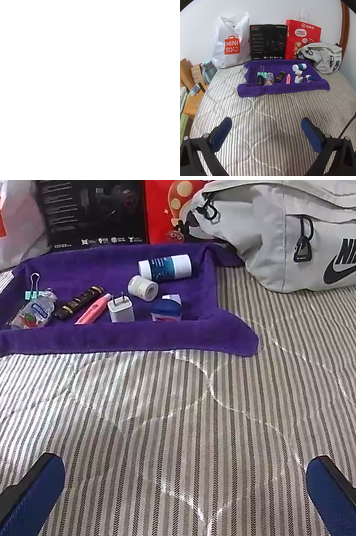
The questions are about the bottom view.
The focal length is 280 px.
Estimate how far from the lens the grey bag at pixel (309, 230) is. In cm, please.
32.8
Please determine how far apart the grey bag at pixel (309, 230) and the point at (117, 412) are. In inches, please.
13.1
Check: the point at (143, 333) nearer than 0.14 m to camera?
no
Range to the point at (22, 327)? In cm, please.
32.6
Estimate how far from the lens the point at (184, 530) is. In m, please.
0.195
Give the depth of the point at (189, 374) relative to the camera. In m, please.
0.305
